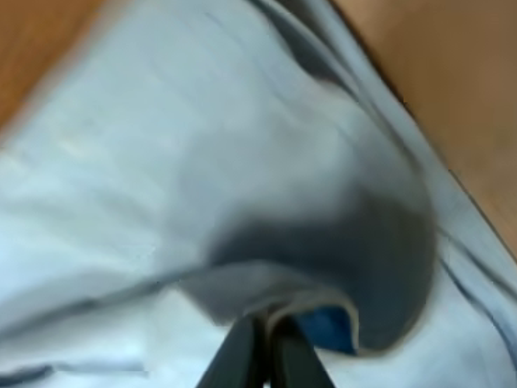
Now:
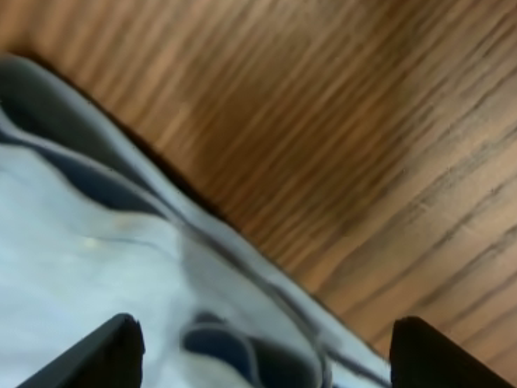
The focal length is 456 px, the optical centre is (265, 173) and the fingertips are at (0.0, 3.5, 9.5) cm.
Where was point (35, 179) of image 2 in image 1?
[250, 36]
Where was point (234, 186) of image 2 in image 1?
[414, 59]
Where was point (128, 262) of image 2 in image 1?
[307, 137]
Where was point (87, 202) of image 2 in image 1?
[290, 62]
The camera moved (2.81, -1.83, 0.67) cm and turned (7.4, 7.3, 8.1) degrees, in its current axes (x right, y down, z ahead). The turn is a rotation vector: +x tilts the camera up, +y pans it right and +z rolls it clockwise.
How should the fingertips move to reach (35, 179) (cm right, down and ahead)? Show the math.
Same point in image 1: (250, 36)
Lens distortion: small
Without the rotation = (250, 36) rotated by (-7.4, -7.3, -8.1) degrees = (178, 104)
Parallax in x = 178 − 35 = 143 px
Pixels from centre = 178 − 265 = -87 px
Depth = (focal length × move right − pixels from centre × move ahead) ÷ parallax = (456 × 2.81 − (-87) × 0.67) ÷ 143 = (1281.36 − (-58.29)) ÷ 143 = 1339.65 ÷ 143 = 9.4 cm
Right of the camera = (x − centre x) × depth ÷ focal length = (35 − 265) × 9.4 ÷ 456 = -4.7 cm
Down from the camera = (y − centre y) × depth ÷ focal length = (179 − 173) × 9.4 ÷ 456 = 0.1 cm
Offset = (right, down, depth) − fingertips = (-4.7, 0.1, 9.4) − (0.0, 3.5, 9.5) = (-4.7, -3.4, -0.1) cm
Between the fingers? no
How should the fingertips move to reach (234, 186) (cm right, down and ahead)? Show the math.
Same point in image 1: (414, 59)
Lens distortion: small
Without the rotation = (414, 59) rotated by (-7.4, -7.3, -8.1) degrees = (337, 108)
Parallax in x = 337 − 234 = 103 px
Pixels from centre = 337 − 265 = 72 px
Depth = (focal length × move right − pixels from centre × move ahead) ÷ parallax = (456 × 2.81 − 72 × 0.67) ÷ 103 = (1281.36 − 48.24) ÷ 103 = 1233.12 ÷ 103 = 12.0 cm
Right of the camera = (x − centre x) × depth ÷ focal length = (234 − 265) × 12.0 ÷ 456 = -0.8 cm
Down from the camera = (y − centre y) × depth ÷ focal length = (186 − 173) × 12.0 ÷ 456 = 0.3 cm
Offset = (right, down, depth) − fingertips = (-0.8, 0.3, 12.0) − (0.0, 3.5, 9.5) = (-0.8, -3.2, 2.5) cm
Between the fingers? no
